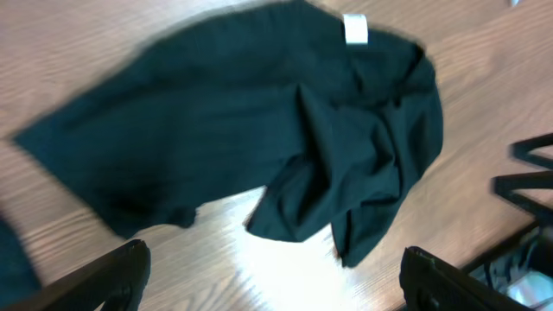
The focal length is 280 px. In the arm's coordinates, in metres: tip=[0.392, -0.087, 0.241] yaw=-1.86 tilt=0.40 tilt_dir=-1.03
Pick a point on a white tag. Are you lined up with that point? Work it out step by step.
White tag: pixel (356, 27)
Where the gripper would land: (220, 156)
Error right in the image ~ 0.161 m
Error up in the image ~ 0.147 m
Image right, in the arm's axes = (cos(yaw), sin(yaw)) = (cos(-1.86), sin(-1.86)) = (-0.285, -0.958)
Image up, in the arm's axes = (-sin(yaw), cos(yaw)) = (0.958, -0.285)
Move = error right * image right + error up * image up = 0.161 * (-0.285, -0.958) + 0.147 * (0.958, -0.285) = (0.095, -0.196) m
New position = tip + move = (0.392, -0.087) + (0.095, -0.196) = (0.487, -0.283) m
Length of the move = sqrt(0.095**2 + (-0.196)**2) = 0.218 m
Lined up (within 0.02 m)? 0.218 >= 0.02, so no
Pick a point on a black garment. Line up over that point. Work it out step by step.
Black garment: pixel (252, 104)
Where the gripper would land: (220, 156)
Error right in the image ~ 0.034 m
Error up in the image ~ 0.054 m
Image right, in the arm's axes = (cos(yaw), sin(yaw)) = (cos(-1.86), sin(-1.86)) = (-0.285, -0.958)
Image up, in the arm's axes = (-sin(yaw), cos(yaw)) = (0.958, -0.285)
Move = error right * image right + error up * image up = 0.034 * (-0.285, -0.958) + 0.054 * (0.958, -0.285) = (0.042, -0.048) m
New position = tip + move = (0.392, -0.087) + (0.042, -0.048) = (0.434, -0.135) m
Length of the move = sqrt(0.042**2 + (-0.048)**2) = 0.064 m
Lined up before the move (within 0.02 m)? 0.064 >= 0.02, so no
